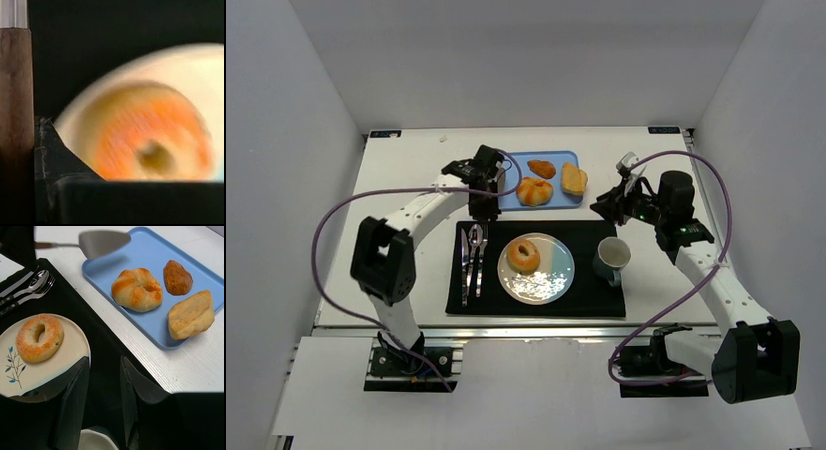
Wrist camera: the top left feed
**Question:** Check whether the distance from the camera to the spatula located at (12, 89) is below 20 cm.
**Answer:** Yep.

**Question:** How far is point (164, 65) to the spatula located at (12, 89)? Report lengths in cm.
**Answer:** Straight line: 16 cm.

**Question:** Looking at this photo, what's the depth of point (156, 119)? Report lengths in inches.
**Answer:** Approximately 9 in.

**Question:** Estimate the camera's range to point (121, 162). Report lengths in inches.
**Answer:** About 9 in from the camera.

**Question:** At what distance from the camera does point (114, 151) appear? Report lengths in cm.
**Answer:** Its depth is about 23 cm.

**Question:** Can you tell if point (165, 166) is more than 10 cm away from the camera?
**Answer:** Yep.

